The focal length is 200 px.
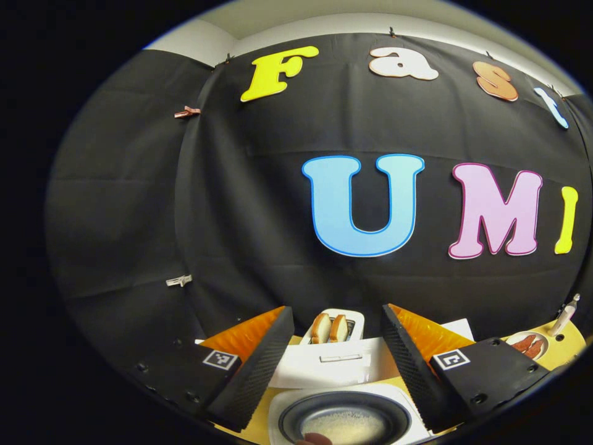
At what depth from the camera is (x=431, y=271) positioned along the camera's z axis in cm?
42.8

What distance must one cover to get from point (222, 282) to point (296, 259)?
324mm

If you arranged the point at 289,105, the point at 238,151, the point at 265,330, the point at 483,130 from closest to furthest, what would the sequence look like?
the point at 265,330 < the point at 483,130 < the point at 289,105 < the point at 238,151

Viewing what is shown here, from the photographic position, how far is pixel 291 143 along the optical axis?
539 millimetres

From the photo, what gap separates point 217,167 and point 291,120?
0.31 meters

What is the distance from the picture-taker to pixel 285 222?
57.1 centimetres

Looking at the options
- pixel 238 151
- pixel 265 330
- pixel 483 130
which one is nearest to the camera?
pixel 265 330

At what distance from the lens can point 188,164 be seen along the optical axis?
2.133ft

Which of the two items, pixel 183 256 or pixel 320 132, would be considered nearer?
pixel 320 132

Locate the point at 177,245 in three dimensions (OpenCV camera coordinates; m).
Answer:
(-0.461, 0.092, 0.654)

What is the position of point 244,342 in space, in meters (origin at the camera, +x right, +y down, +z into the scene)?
(-0.036, 0.082, 0.098)

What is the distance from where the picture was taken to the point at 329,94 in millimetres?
481

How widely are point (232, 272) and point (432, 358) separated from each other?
675 mm

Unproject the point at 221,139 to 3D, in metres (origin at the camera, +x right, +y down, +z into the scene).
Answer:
(-0.283, -0.330, 0.620)

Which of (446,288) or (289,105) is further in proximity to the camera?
(289,105)

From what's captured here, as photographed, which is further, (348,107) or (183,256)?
(183,256)

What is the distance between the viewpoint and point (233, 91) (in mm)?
594

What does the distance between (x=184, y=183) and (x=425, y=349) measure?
806 millimetres

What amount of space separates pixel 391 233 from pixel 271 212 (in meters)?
0.35

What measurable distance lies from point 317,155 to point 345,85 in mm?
288

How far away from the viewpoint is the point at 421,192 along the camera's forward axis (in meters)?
0.42

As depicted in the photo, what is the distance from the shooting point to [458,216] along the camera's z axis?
0.39m

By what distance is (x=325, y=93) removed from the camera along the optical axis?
48.4 cm
